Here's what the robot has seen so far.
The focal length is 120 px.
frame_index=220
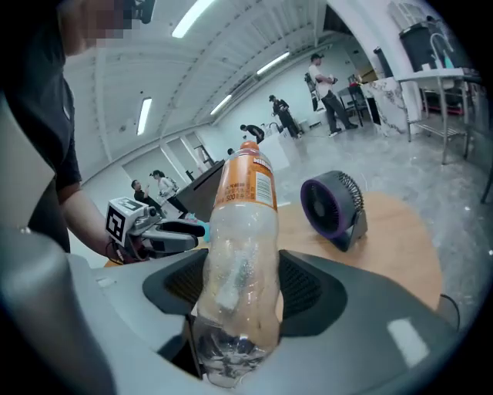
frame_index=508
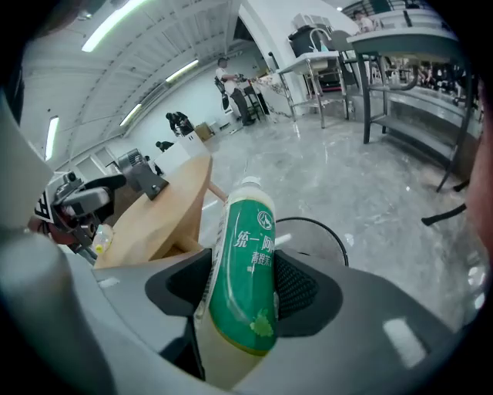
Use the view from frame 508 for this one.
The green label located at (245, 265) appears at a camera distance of 0.08 meters.
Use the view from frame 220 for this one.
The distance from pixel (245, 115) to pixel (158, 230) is 5.71 meters.
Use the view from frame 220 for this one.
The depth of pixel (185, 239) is 0.17 meters.
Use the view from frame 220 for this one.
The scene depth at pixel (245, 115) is 4.63 meters.
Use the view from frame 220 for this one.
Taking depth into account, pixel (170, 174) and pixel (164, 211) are 1.49 meters apart.
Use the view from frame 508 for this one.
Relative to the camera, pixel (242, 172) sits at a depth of 1.12 meters.
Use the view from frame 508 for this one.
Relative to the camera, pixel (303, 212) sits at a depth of 0.56 meters.
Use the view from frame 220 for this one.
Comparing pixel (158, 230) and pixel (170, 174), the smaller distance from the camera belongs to pixel (158, 230).
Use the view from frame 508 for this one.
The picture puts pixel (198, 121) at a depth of 4.20 meters.
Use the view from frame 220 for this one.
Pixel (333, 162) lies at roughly 1.33 meters from the camera.
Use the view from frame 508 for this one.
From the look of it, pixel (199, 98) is 3.64 meters from the camera.
